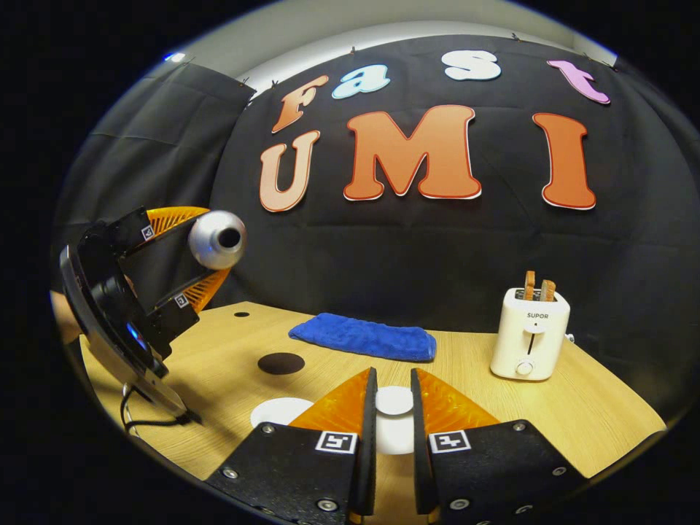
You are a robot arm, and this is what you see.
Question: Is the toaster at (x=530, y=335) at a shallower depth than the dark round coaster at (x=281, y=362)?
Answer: yep

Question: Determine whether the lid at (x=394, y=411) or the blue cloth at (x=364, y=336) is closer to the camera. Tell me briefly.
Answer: Looks like the lid.

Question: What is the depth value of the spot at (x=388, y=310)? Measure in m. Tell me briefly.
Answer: 0.589 m.

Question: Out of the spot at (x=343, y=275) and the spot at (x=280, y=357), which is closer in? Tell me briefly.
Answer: The spot at (x=280, y=357) is closer to the camera.

